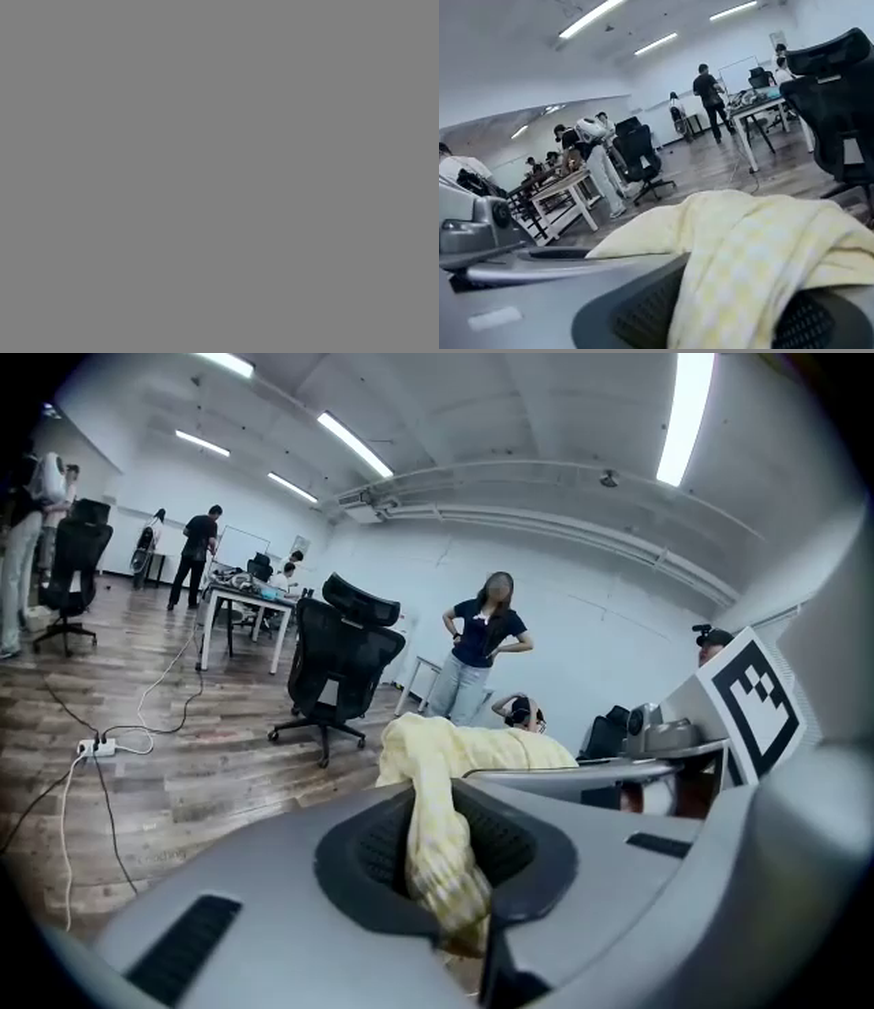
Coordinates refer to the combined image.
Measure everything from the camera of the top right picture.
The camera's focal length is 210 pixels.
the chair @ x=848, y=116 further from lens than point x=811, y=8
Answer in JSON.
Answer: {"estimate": false}
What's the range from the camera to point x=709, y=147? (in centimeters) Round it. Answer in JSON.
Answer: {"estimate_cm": 430}
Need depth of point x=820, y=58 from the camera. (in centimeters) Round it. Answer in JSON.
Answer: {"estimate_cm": 46}
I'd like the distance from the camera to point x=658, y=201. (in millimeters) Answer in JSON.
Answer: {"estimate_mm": 2816}
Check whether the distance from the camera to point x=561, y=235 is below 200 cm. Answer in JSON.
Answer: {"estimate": false}
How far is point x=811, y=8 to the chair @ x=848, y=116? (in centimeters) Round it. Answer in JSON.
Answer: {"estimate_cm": 465}
